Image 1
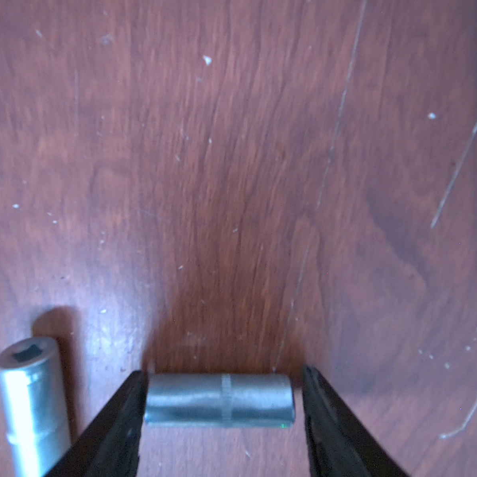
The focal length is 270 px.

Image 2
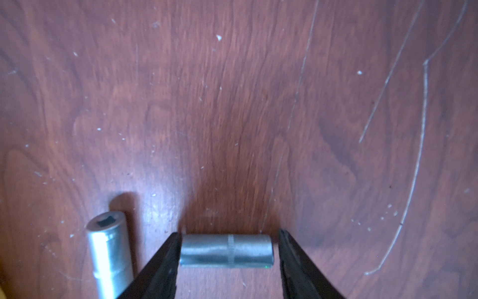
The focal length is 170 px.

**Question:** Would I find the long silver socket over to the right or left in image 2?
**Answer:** left

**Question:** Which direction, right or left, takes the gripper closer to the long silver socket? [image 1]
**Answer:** left

